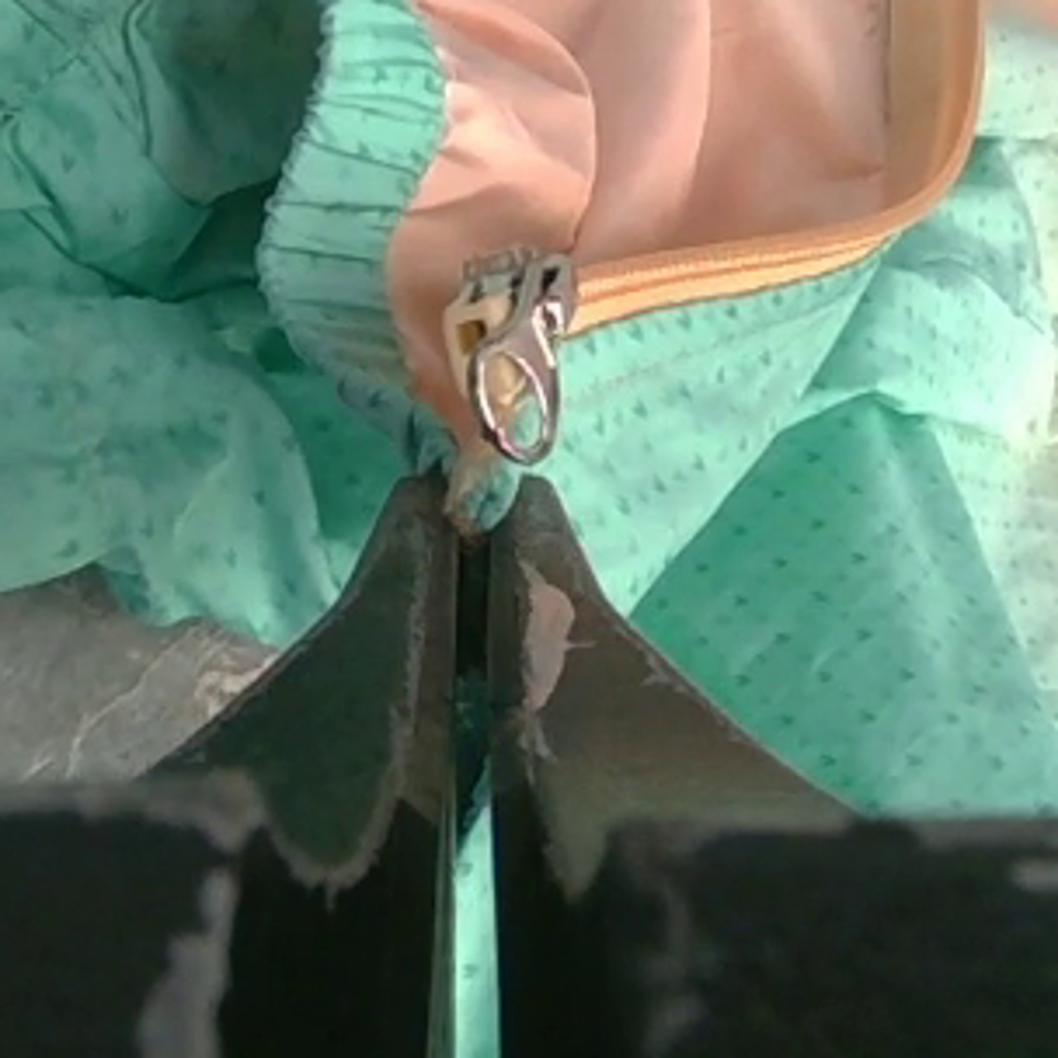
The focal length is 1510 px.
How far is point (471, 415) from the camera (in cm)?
13.6
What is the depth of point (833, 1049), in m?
0.031
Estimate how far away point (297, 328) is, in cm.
16.0
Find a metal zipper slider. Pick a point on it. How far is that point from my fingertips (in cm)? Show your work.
Where the fingertips would meet: pixel (478, 512), depth ≈ 14.9 cm
Metal zipper slider: pixel (509, 318), depth ≈ 13.2 cm
Forward = object depth − fingertip depth = 13.2 − 14.9 = -1.7 cm
Right of the fingertips ≈ 0.3 cm
Down from the fingertips ≈ -1.9 cm
Total distance = √(forward² + right² + down²) = √((-1.7)² + 0.3² + (-1.9)²) = 2.6 cm
